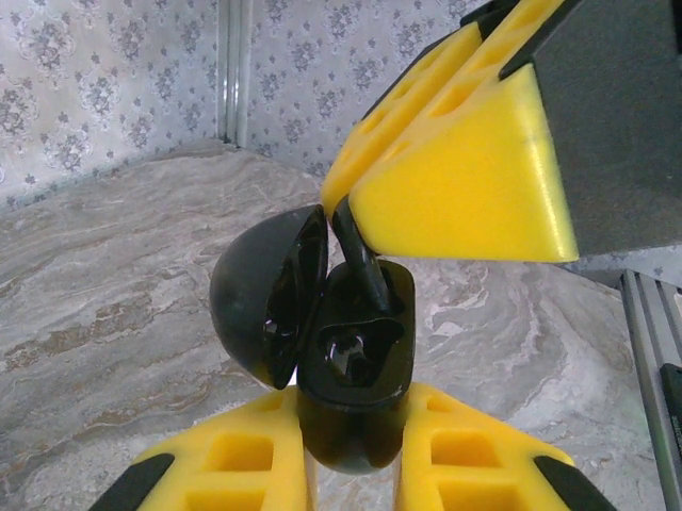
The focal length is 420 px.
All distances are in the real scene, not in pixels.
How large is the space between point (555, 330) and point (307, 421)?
0.492 m

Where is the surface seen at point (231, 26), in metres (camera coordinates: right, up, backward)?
(-0.175, 0.375, -0.676)

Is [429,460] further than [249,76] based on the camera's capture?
No

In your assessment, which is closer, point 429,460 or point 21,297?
point 429,460

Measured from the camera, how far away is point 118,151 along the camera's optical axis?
1.976 ft

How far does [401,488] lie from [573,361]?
1.530ft

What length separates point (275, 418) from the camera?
2.86 inches

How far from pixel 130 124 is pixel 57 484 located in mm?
493

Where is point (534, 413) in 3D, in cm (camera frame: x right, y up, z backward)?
(17.9, -14.5, -38.0)

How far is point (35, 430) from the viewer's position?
11.30 inches

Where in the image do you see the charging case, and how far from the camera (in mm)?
[357, 341], 79 mm

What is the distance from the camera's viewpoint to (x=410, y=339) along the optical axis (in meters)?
0.077

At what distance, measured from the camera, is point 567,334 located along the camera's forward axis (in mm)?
482

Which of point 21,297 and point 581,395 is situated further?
point 581,395

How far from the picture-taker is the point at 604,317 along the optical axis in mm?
525

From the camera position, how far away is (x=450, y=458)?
6.9 cm

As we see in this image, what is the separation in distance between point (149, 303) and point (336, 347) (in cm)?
37.4

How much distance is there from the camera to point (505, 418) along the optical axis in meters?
0.370
